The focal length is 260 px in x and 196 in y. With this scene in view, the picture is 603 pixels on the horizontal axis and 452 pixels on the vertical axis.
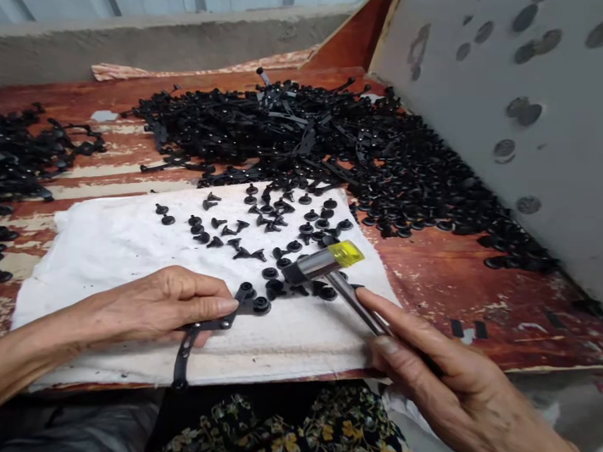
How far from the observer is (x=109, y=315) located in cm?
14.1

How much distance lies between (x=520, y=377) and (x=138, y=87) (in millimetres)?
1085

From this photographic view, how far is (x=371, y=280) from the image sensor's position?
273 millimetres

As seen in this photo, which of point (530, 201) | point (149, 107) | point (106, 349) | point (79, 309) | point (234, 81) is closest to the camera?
point (79, 309)

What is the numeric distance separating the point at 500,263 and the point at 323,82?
568 mm

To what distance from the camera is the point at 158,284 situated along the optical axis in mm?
170

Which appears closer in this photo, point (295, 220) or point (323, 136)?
point (295, 220)

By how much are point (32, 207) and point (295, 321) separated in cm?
40.2

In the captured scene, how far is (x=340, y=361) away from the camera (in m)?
0.225

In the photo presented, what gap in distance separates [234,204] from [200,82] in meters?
0.515

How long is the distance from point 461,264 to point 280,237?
0.642 ft

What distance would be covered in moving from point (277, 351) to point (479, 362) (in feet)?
0.440

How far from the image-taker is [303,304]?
0.242m

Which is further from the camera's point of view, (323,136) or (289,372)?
(323,136)

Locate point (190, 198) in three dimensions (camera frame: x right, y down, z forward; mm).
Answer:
(-140, -45, 313)

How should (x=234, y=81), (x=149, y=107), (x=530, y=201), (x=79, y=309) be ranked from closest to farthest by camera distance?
(x=79, y=309), (x=530, y=201), (x=149, y=107), (x=234, y=81)

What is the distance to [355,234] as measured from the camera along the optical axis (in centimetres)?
30.1

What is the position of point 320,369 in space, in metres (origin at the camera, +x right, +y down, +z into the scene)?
(0.015, 0.157, 0.222)

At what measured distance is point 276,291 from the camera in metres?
0.247

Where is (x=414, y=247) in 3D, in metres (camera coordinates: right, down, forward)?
(0.122, 0.033, 0.322)

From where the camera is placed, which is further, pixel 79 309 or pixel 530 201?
pixel 530 201

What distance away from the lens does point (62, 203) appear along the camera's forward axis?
31.9cm

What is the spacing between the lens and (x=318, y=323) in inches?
9.20
